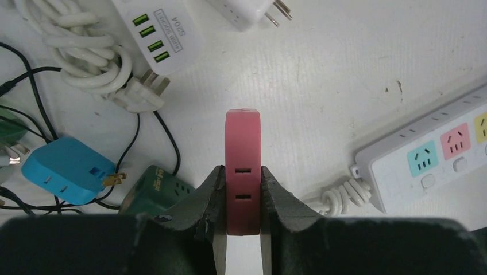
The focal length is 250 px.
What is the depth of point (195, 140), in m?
0.267
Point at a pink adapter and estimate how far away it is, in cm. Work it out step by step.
Location: (243, 140)
Endpoints: (243, 109), (243, 235)
Size in pixels = 235 - 109 = 126 px
Physical size ≈ 6.3 cm
Depth = focal length * physical size / size in pixels = 250 * 6.3 / 126 = 12.5 cm
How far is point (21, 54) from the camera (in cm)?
20.6
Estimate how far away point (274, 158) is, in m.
0.298
